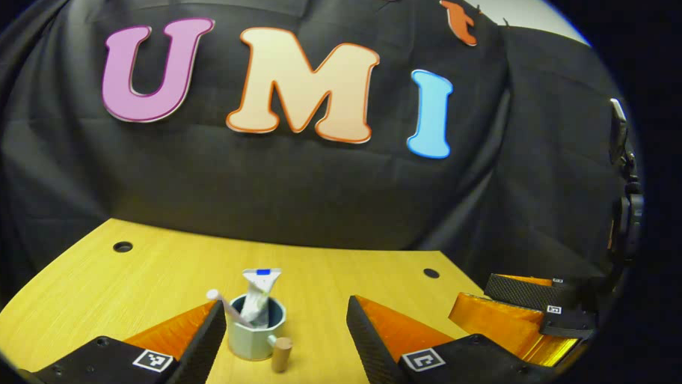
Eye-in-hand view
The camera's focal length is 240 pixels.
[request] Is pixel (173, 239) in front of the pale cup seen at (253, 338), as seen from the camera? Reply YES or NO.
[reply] NO
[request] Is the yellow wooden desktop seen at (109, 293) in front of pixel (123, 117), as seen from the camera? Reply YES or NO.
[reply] YES
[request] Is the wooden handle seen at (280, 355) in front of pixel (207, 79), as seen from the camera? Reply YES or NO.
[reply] YES
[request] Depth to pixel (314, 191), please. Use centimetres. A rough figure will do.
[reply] 60 cm
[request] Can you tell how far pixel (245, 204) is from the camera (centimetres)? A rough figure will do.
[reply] 56 cm
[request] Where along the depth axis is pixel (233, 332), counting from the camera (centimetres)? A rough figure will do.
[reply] 24 cm
